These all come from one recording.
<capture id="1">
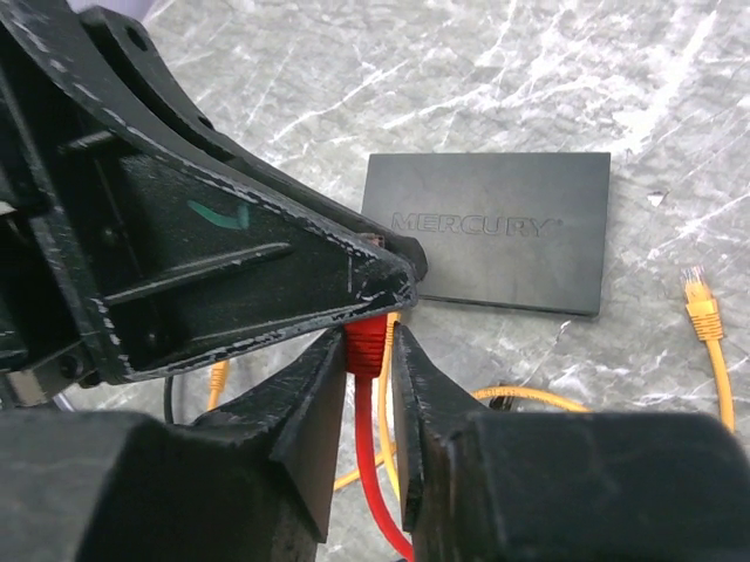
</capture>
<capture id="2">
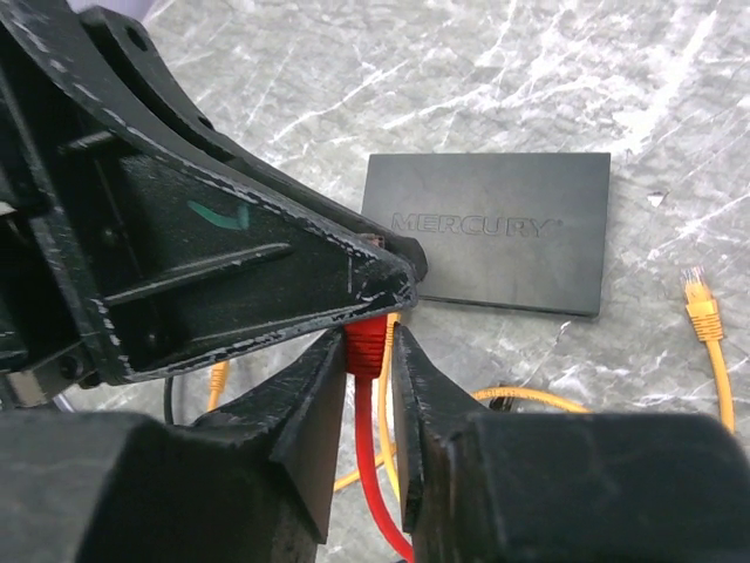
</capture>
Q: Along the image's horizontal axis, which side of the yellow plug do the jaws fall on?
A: Left.
